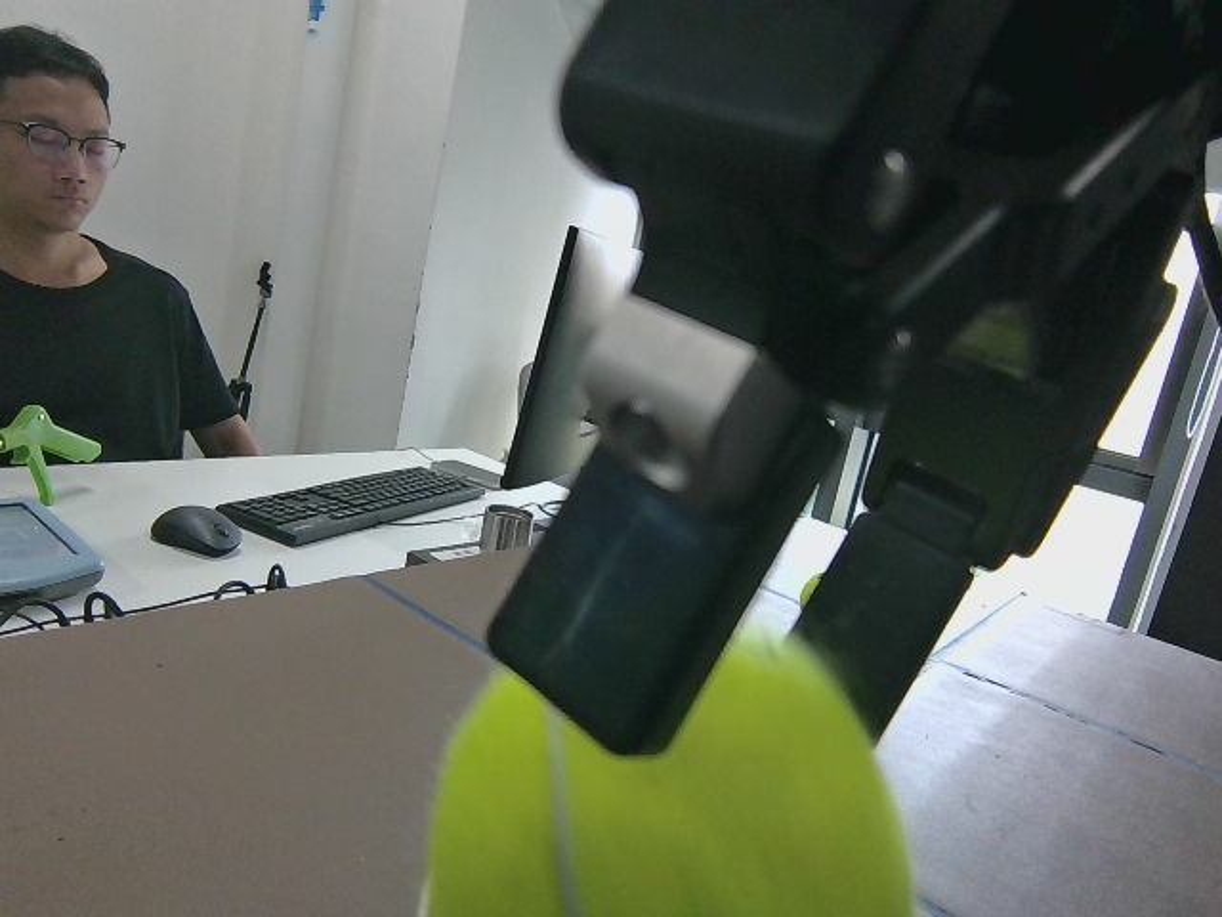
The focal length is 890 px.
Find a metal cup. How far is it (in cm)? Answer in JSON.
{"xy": [506, 524], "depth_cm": 100.3}
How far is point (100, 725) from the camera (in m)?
0.503
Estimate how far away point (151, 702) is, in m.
0.535
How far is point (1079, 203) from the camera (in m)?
0.090
